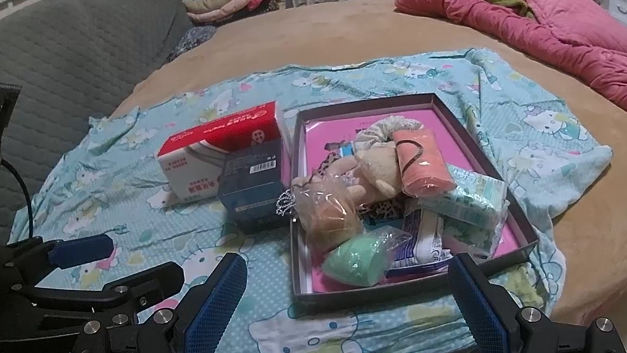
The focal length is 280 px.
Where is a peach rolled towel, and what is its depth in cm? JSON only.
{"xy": [422, 163], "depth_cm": 23.0}
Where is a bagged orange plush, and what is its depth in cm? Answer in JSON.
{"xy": [327, 215], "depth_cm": 24.0}
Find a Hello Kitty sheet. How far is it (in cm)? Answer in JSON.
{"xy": [530, 120], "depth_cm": 39.0}
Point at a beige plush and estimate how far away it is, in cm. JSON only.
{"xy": [378, 169], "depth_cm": 26.2}
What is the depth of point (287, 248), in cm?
29.1
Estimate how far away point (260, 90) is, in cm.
60.3
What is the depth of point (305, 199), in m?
0.249
